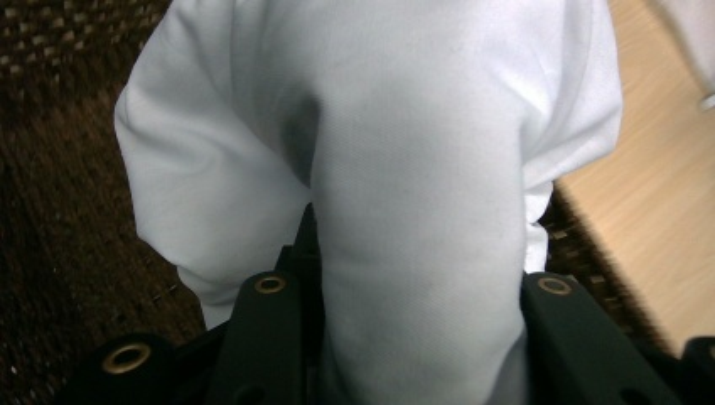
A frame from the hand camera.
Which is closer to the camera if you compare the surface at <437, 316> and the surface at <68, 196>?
surface at <437, 316>
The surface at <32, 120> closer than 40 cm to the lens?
yes
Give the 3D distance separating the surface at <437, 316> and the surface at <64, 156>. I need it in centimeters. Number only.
29.4
